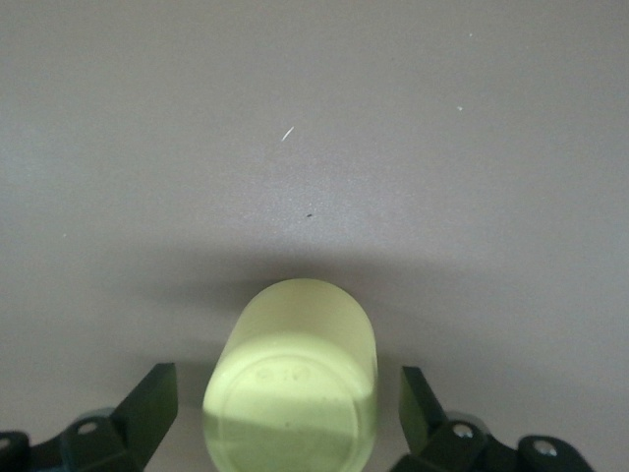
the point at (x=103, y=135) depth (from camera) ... 201 mm
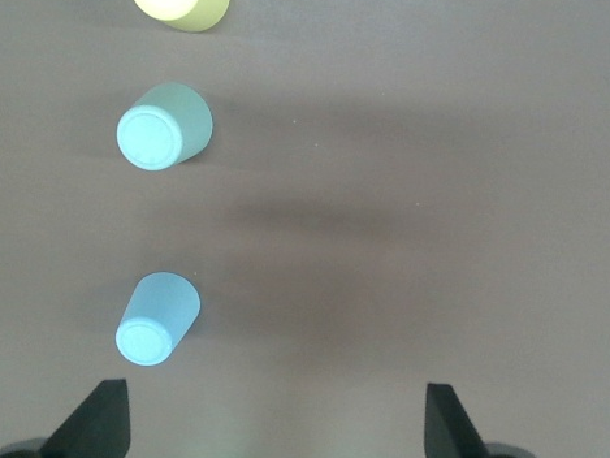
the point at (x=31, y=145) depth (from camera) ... 514 mm
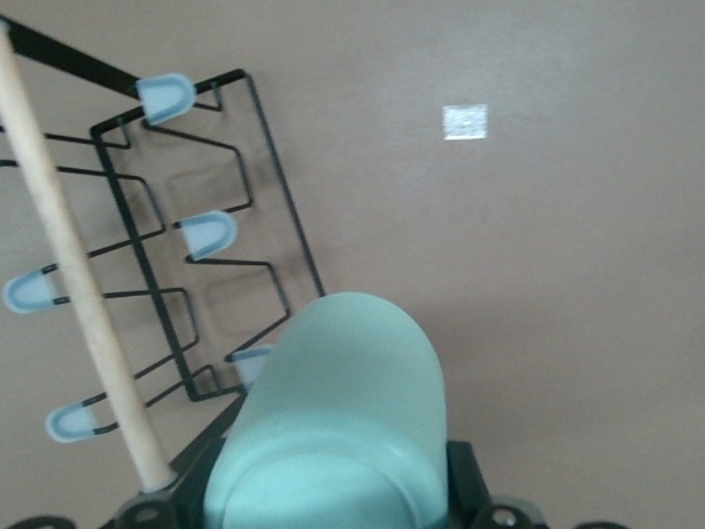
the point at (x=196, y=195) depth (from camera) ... 404 mm
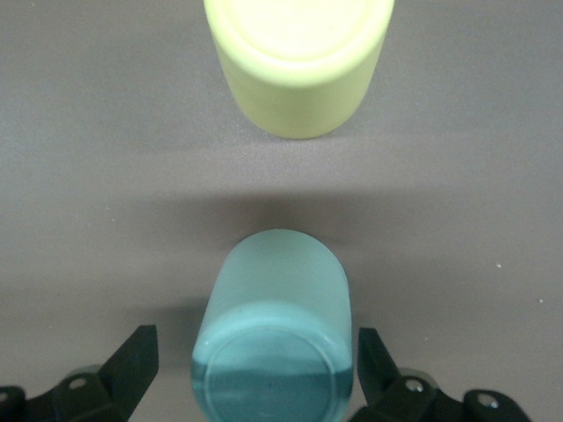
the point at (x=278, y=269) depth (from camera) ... 141 mm
